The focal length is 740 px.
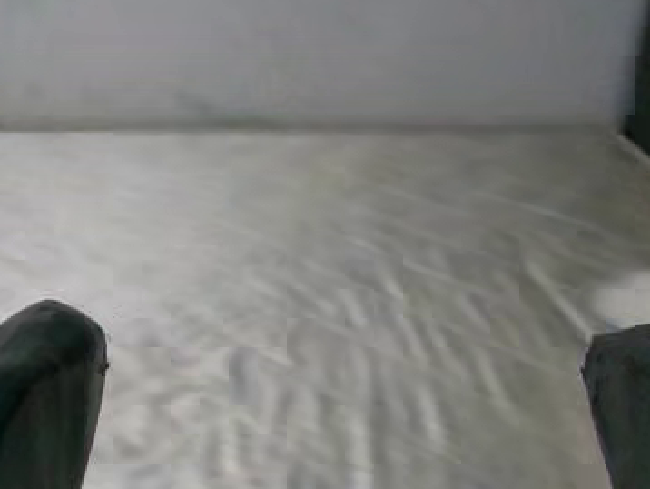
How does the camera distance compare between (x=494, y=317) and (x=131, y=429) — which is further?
(x=494, y=317)

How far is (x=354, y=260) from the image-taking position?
1007mm

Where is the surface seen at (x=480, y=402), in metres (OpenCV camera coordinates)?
(0.155, 0.160, 0.743)

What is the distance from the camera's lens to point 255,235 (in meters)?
1.069

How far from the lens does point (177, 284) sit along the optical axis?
3.081 feet

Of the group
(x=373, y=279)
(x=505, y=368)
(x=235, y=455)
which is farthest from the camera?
(x=373, y=279)

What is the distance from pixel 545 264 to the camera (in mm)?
1008

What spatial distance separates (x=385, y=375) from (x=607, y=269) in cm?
39.4

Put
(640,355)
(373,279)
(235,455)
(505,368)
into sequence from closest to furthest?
(640,355), (235,455), (505,368), (373,279)

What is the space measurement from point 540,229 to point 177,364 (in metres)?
0.591

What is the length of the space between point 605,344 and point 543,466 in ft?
2.017

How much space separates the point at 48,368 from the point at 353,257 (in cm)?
94.2

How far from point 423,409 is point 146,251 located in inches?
18.61

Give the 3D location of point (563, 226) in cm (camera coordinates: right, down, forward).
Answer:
(35.1, -2.5, 112.1)

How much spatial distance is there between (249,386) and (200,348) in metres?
0.089

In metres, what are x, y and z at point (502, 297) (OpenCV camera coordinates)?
(0.219, 0.067, 0.932)

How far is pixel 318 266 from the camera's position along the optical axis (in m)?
0.988

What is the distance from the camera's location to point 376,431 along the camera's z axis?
0.700 meters

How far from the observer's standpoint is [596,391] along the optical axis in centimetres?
10.4

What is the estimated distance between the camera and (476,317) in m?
0.887

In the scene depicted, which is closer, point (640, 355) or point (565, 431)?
point (640, 355)

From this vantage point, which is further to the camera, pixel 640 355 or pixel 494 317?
pixel 494 317

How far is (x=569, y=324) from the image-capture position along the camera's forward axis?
88.0cm
